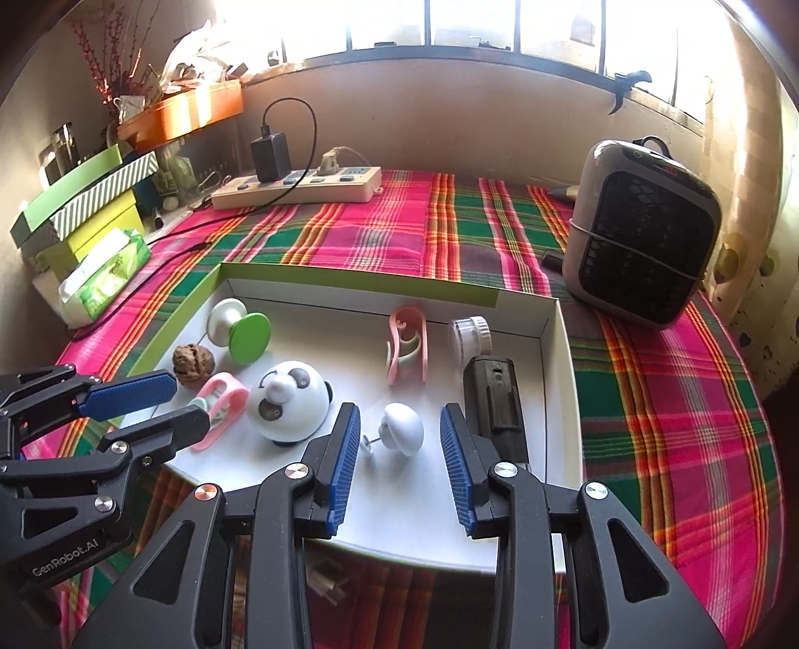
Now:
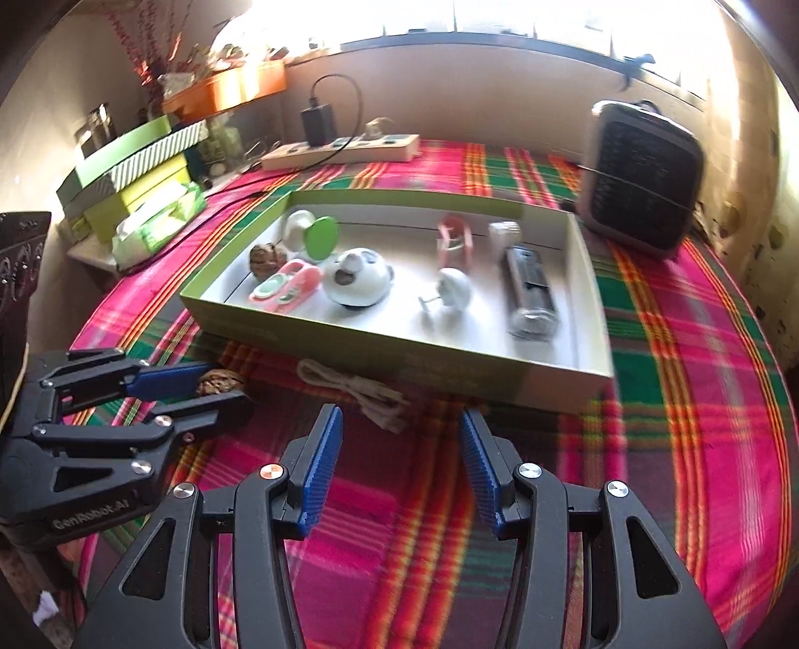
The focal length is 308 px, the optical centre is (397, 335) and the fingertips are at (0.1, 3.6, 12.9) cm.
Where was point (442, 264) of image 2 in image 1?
[391, 380]
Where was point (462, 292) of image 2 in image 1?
[409, 441]
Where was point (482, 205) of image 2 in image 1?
[445, 290]
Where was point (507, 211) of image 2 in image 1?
[476, 297]
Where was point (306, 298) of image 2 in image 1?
[234, 421]
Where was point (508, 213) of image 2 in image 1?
[477, 299]
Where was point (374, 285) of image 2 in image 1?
[306, 419]
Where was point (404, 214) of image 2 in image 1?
[352, 297]
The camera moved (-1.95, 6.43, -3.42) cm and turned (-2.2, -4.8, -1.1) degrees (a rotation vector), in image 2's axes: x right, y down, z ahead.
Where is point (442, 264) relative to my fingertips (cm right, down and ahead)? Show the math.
In image 1: (391, 380)
Lens distortion: small
Corrected for the turn = (391, 380) rotated by (2.2, 4.8, 1.1) degrees = (416, 368)
Parallax in y = 368 - 264 = 104 px
Pixels from centre = 368 - 335 = 33 px
Depth = (focal length * move down - pixels from centre * move ahead) / parallax = (308 * 6.43 - 33 * (-3.42)) / 104 = (1980.44 - (-112.86)) / 104 = 2093.3 / 104 = 20.1 cm
Right of the camera = (x - centre x) * depth / focal length = (442 - 397) * 20.1 / 308 = 2.9 cm
Down from the camera = (y - centre y) * depth / focal length = (264 - 335) * 20.1 / 308 = -4.6 cm
From the fingertips = (right, down, depth) - fingertips = (2.9, -4.6, 20.1) - (0.1, 3.6, 12.9) = (2.8, -8.2, 7.2) cm
Would the fingertips close on that exact spot? no
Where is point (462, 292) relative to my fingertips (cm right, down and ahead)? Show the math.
In image 1: (409, 441)
Lens distortion: small
Corrected for the turn = (409, 441) rotated by (2.2, 4.8, 1.1) degrees = (433, 429)
Parallax in y = 429 - 292 = 137 px
Pixels from centre = 429 - 335 = 94 px
Depth = (focal length * move down - pixels from centre * move ahead) / parallax = (308 * 6.43 - 94 * (-3.42)) / 137 = (1980.44 - (-321.48)) / 137 = 2301.92 / 137 = 16.8 cm
Right of the camera ≈ 3.7 cm
Down from the camera ≈ -2.4 cm
From the fingertips = (right, down, depth) - fingertips = (3.7, -2.4, 16.8) - (0.1, 3.6, 12.9) = (3.6, -6.0, 3.9) cm
Would the fingertips close on that exact spot? no
